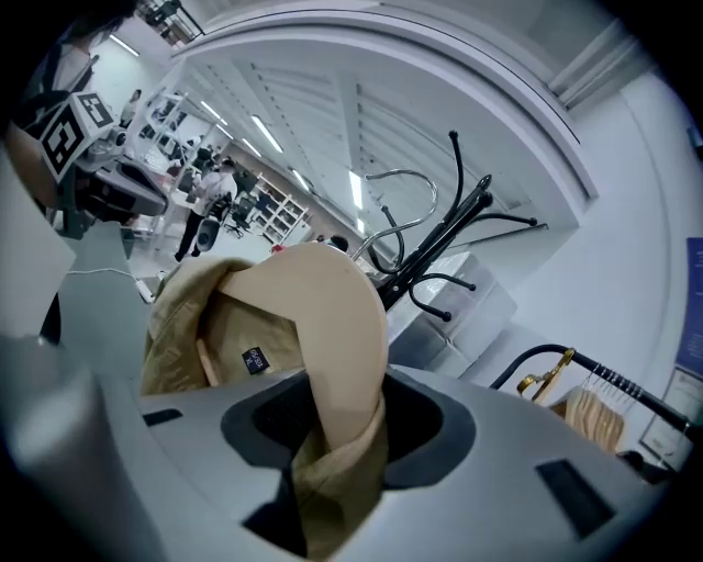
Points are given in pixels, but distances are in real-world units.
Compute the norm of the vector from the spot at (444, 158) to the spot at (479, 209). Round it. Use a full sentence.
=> The vector from the spot at (444, 158) to the spot at (479, 209) has a length of 1.62 metres.
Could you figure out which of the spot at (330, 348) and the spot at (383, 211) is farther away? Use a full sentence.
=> Looking at the spot at (330, 348) and the spot at (383, 211), the one further back is the spot at (383, 211).
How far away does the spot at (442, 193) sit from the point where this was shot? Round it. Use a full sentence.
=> The photo places the spot at (442, 193) at a depth of 1.67 metres.
